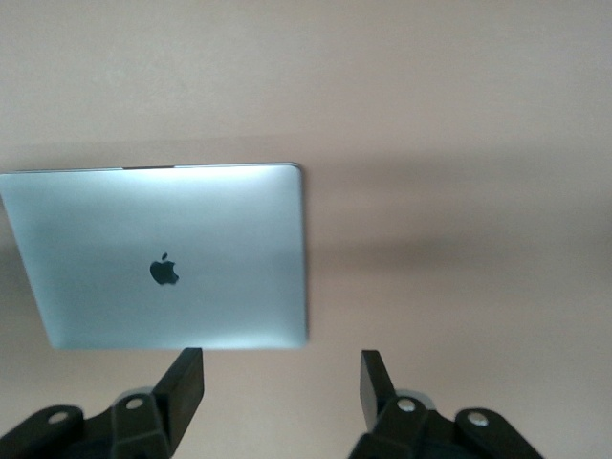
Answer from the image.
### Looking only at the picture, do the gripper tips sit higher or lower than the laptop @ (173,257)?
lower

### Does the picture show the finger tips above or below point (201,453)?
above

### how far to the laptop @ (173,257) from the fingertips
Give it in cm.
26.7 centimetres

